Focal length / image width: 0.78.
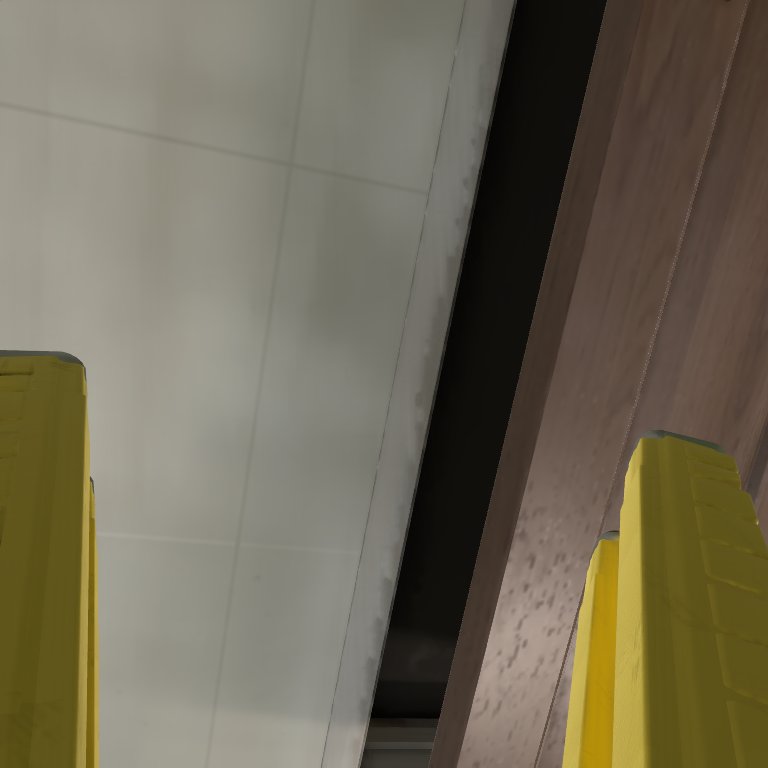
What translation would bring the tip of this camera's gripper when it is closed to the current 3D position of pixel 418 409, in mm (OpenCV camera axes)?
(45, 8, 536)

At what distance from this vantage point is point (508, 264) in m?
0.778

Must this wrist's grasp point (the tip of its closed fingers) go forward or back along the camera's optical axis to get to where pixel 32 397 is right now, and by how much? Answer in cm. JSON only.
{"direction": "back", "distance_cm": 3.5}

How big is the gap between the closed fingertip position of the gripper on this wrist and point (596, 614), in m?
0.060

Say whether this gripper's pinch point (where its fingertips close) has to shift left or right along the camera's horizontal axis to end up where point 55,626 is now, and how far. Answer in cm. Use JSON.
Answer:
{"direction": "left", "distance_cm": 3.2}

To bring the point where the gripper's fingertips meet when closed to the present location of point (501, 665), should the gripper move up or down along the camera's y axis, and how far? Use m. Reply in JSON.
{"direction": "down", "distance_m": 0.243}

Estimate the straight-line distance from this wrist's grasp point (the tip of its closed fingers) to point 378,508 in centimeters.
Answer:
57.0

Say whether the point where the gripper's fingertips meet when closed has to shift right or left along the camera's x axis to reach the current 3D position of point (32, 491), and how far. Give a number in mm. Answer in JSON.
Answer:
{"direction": "left", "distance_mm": 45}

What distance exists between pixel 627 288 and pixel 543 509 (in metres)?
0.203

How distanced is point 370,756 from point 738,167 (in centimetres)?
84.3

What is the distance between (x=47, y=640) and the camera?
0.068 metres

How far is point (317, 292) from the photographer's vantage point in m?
0.628

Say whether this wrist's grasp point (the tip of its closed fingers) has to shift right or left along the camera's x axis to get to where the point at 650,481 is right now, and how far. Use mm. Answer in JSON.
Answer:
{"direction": "right", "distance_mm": 58}

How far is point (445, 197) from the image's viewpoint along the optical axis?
24.74 inches

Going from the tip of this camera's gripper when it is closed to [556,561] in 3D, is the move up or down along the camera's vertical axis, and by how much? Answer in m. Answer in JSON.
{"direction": "down", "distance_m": 0.144}

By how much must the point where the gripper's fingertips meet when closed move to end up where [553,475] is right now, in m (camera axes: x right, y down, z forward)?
(0.154, 0.059, 0.381)

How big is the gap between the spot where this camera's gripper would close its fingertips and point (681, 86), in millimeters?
476

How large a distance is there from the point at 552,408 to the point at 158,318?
391mm

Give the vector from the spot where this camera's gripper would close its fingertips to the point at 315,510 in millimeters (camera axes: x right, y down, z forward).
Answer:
(-72, 124, 542)

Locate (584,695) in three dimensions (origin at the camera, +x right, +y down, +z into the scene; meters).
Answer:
(0.036, 0.056, 0.109)
